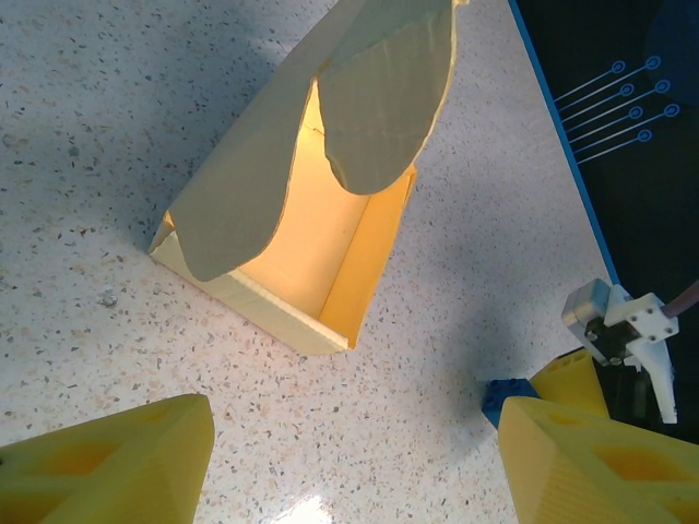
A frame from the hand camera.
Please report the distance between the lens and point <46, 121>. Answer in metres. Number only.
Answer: 0.192
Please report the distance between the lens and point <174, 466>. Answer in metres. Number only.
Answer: 0.076
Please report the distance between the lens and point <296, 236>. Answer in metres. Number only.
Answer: 0.267
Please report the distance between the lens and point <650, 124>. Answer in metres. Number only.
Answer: 0.614
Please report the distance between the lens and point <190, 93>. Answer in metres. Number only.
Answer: 0.246
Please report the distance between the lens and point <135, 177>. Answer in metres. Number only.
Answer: 0.212
